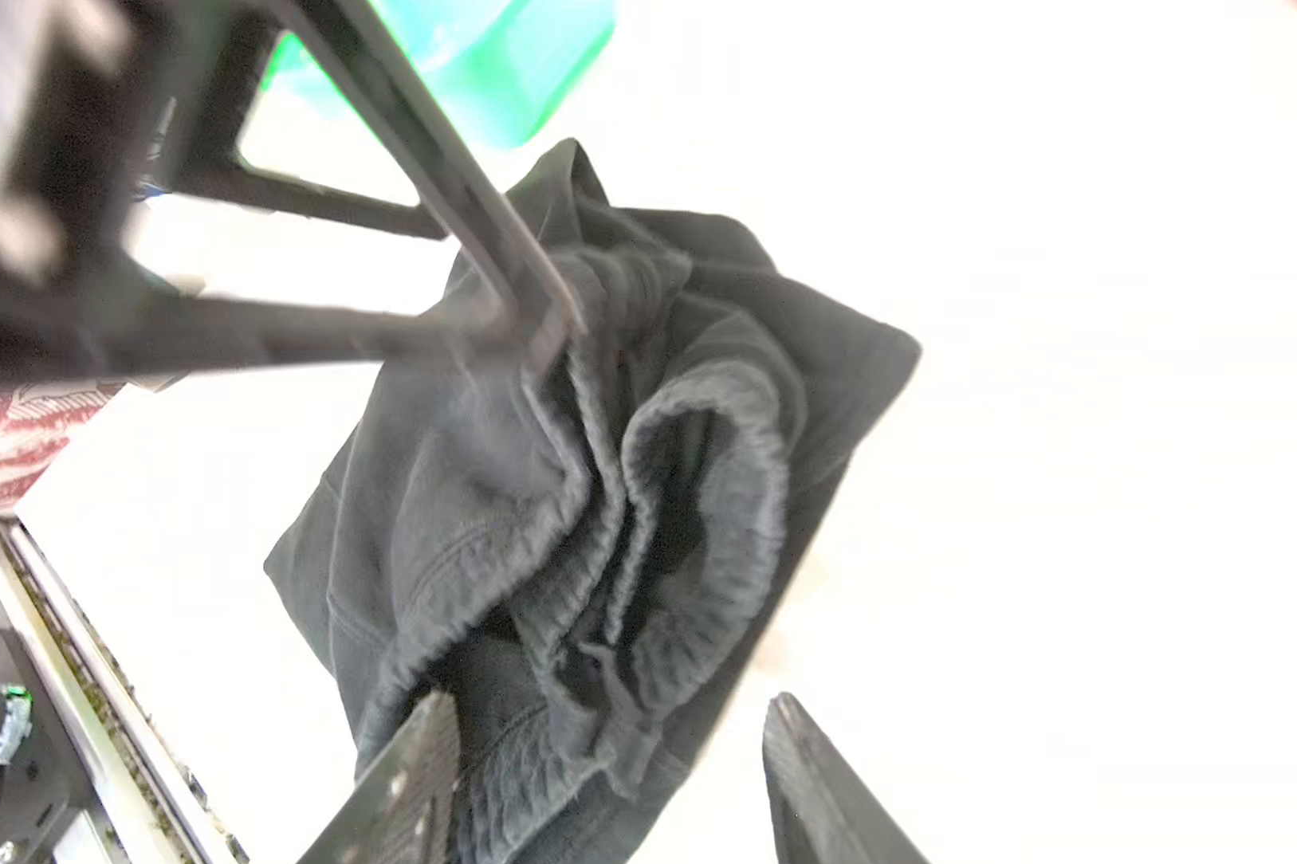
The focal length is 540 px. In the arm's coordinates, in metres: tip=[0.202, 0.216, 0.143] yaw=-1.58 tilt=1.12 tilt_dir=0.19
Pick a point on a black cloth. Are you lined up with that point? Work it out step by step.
Black cloth: at (545, 541)
Going straight down, the gripper lands at: (744, 767)
Error right in the image ~ -0.041 m
Error up in the image ~ 0.056 m
Image right, in the arm's axes = (cos(yaw), sin(yaw)) = (cos(-1.58), sin(-1.58)) = (-0.009, -1.000)
Image up, in the arm's axes = (-sin(yaw), cos(yaw)) = (1.000, -0.009)
Move = error right * image right + error up * image up = -0.041 * (-0.009, -1.000) + 0.056 * (1.000, -0.009) = (0.056, 0.040) m
Target = tip + move = (0.202, 0.216) + (0.056, 0.040) = (0.258, 0.256) m
Distance to move = sqrt(0.056**2 + 0.040**2) = 0.069 m
Lined up (within 0.02 m)? 0.069 >= 0.02, so no
